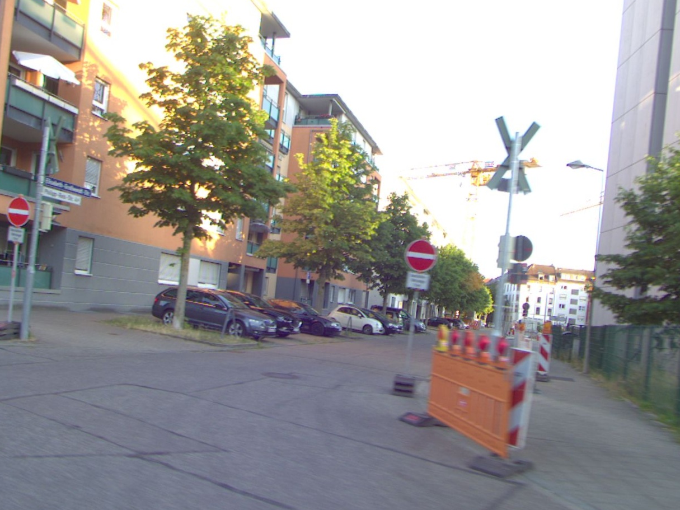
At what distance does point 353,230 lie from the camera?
26016 mm

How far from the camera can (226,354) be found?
14.2 meters

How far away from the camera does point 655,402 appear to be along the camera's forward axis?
36.1 feet

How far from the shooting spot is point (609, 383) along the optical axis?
15.1 m

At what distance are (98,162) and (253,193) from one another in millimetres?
7531

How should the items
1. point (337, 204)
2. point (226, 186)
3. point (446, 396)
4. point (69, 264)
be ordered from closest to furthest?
point (446, 396)
point (226, 186)
point (69, 264)
point (337, 204)

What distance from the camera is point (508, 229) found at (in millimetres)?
9263

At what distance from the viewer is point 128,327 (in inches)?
643

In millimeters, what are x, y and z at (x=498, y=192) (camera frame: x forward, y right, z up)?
(9488, 2669, 1001)

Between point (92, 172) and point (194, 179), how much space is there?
6.46m

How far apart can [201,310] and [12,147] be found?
8.95m

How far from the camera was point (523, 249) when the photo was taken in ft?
42.4

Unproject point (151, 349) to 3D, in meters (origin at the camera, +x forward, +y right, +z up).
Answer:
(13.25, -4.61, -2.23)

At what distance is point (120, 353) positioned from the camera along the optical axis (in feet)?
39.9

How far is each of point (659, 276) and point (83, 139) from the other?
19.6 meters

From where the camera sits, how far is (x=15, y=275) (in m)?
17.7

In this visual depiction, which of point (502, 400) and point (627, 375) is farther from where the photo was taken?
point (627, 375)

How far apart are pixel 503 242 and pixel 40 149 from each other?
1750cm

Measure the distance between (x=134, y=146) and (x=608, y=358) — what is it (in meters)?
15.3

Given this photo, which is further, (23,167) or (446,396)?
(23,167)

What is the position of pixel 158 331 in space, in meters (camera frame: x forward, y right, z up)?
(16.07, -5.38, -2.19)

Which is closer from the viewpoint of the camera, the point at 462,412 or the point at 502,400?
the point at 502,400

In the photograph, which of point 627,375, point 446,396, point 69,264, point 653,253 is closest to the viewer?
point 446,396
